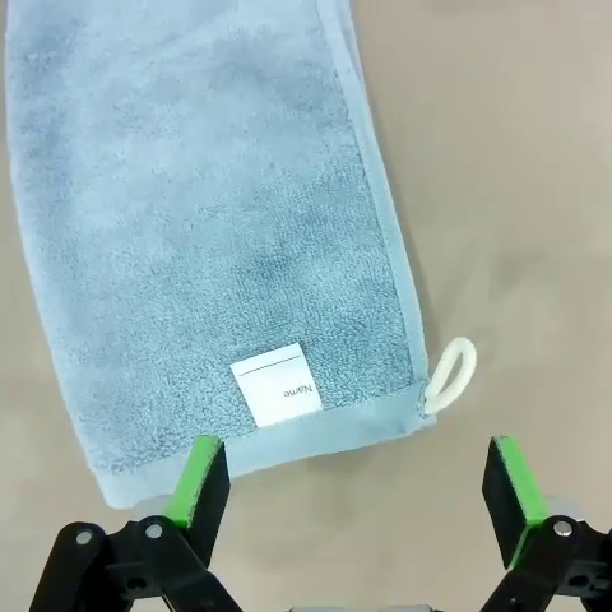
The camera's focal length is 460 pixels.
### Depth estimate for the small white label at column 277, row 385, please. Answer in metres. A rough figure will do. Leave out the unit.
0.20

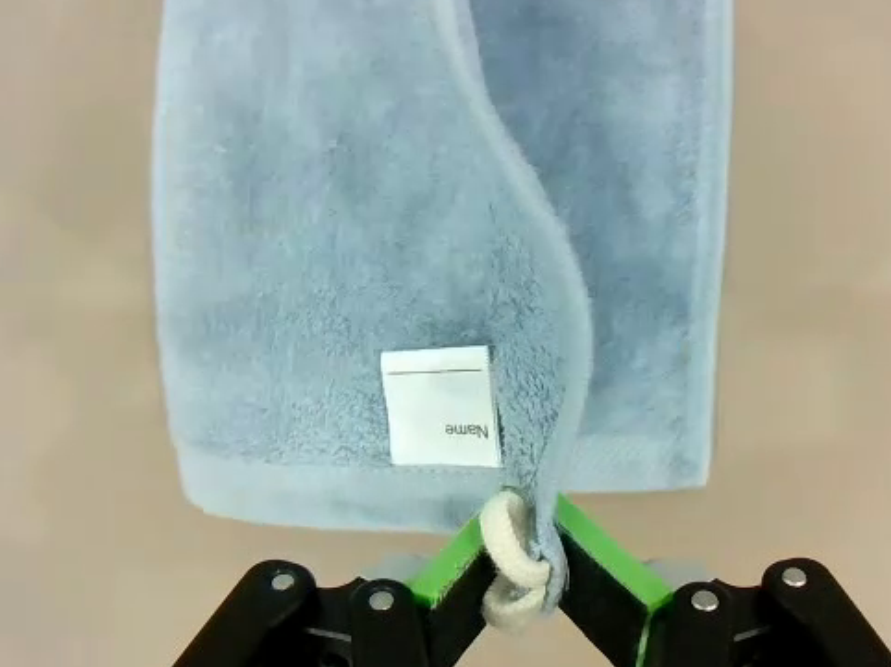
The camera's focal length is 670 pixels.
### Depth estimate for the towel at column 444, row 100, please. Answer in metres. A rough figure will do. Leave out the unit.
0.18

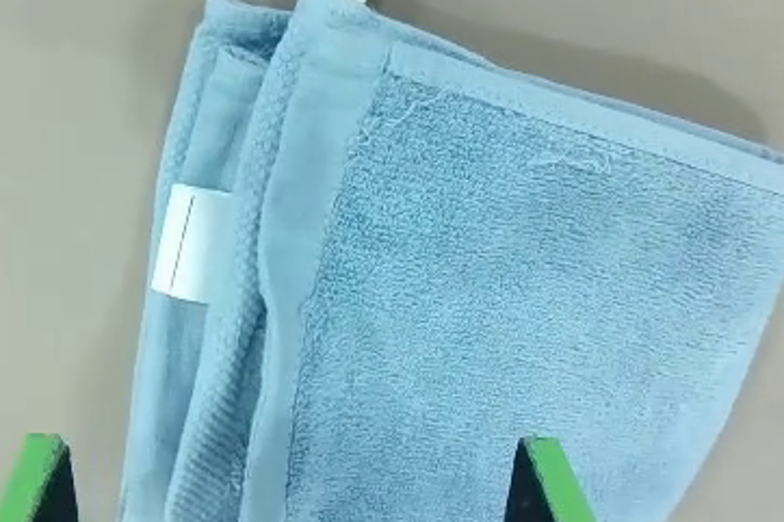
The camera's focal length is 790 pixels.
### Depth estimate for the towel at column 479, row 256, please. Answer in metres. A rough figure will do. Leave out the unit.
0.20

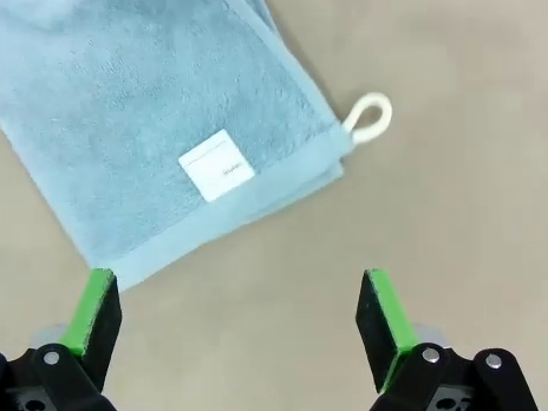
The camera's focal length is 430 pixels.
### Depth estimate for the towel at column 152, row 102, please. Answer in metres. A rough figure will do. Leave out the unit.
0.23

